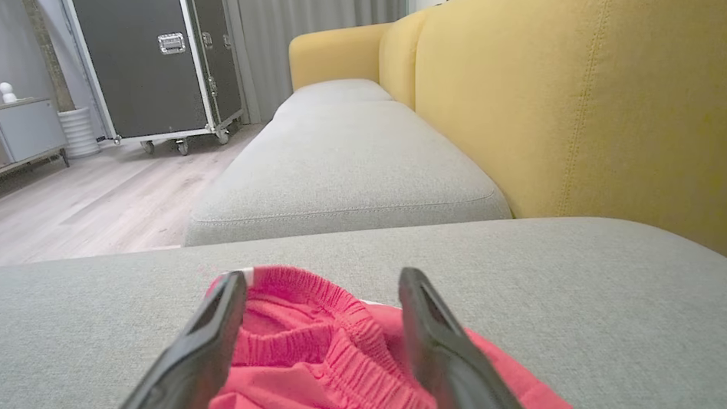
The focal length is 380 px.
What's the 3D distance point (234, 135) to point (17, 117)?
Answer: About 143.1 centimeters, straight-line.
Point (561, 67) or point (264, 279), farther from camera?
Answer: point (561, 67)
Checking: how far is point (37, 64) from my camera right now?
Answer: Close to 275.7 centimeters.
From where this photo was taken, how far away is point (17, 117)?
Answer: It's about 214.4 centimeters away.
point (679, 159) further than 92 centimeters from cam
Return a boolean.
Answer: False
